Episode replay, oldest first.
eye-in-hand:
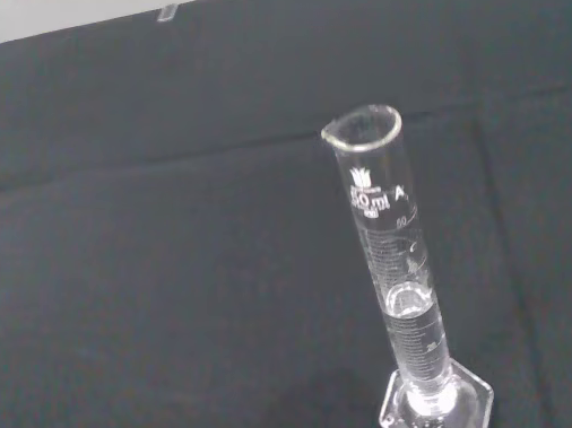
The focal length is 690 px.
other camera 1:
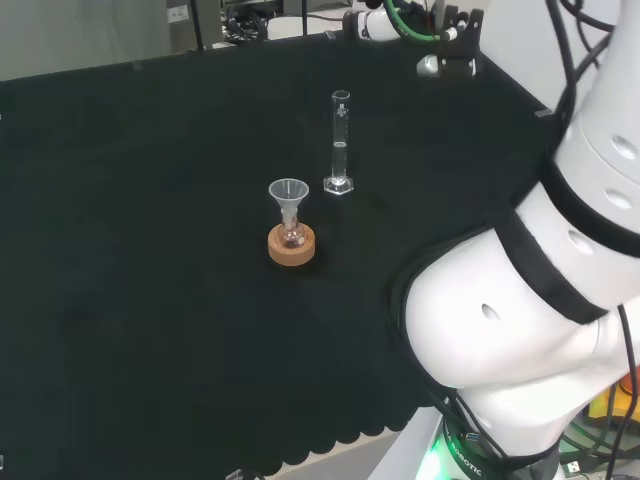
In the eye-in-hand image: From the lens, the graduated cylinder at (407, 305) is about three hundred nine millimetres away.
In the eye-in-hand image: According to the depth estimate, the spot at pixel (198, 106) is six hundred ninety millimetres from the camera.
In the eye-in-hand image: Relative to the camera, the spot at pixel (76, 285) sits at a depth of five hundred forty-one millimetres.
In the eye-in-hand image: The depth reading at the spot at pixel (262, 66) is seven hundred fifteen millimetres.
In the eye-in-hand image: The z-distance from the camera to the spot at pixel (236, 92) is six hundred ninety-one millimetres.
